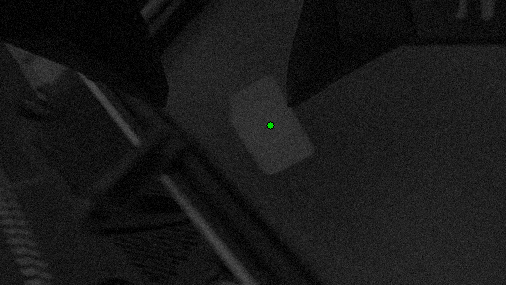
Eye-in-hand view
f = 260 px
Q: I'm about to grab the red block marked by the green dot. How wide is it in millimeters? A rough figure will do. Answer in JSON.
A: {"result_mm": 32}
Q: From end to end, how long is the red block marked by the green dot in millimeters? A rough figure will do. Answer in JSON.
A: {"result_mm": 50}
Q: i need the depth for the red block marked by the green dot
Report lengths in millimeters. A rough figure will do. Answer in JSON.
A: {"result_mm": 134}
